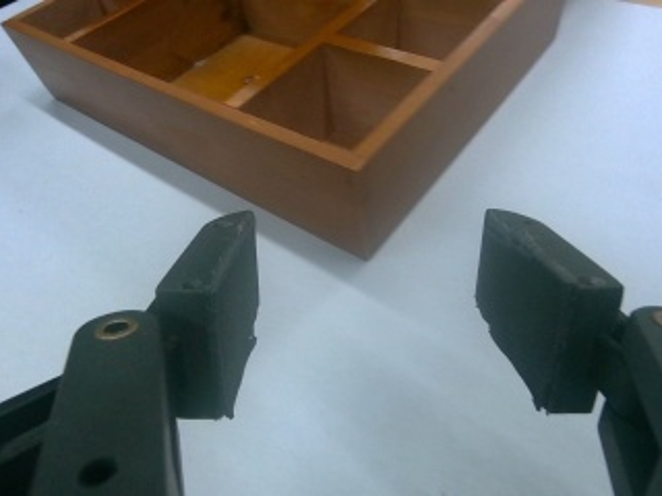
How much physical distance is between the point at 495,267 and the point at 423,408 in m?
0.070

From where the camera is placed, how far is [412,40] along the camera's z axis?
0.243m

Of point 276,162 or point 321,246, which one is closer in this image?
point 276,162

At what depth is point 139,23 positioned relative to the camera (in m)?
0.258

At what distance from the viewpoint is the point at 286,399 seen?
154 mm

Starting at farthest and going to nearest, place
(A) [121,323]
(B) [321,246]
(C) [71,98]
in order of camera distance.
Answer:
(C) [71,98] → (B) [321,246] → (A) [121,323]

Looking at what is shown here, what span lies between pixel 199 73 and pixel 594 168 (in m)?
0.237

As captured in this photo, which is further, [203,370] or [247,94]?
[247,94]

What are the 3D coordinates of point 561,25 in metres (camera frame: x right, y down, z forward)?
(0.143, -0.138, 0.275)

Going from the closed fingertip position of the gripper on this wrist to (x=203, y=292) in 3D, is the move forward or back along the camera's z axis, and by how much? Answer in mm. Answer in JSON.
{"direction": "back", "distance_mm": 40}

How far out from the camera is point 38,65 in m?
0.273

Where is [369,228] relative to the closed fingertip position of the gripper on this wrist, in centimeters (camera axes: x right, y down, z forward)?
(0.4, -1.4, 5.7)

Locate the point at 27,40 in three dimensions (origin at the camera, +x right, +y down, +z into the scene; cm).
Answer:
(-17.0, -11.7, 25.3)

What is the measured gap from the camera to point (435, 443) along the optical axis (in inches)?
5.47

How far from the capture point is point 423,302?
0.556 feet

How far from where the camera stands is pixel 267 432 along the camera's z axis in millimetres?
148

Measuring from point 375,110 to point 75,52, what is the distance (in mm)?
154

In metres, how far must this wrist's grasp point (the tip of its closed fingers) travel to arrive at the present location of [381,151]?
0.056

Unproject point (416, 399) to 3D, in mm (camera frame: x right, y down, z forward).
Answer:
(28, 50, 148)

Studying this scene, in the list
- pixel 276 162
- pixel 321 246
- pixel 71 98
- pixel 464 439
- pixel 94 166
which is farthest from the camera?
pixel 71 98

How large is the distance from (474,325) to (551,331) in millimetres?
86

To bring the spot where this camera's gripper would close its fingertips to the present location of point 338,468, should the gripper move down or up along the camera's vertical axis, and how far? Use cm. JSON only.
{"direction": "down", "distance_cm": 6.2}

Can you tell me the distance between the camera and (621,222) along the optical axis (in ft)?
0.591

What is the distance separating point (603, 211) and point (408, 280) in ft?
0.286

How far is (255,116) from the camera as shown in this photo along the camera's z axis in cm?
18.5

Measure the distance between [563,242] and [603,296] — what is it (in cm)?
1.6

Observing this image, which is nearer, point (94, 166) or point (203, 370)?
point (203, 370)
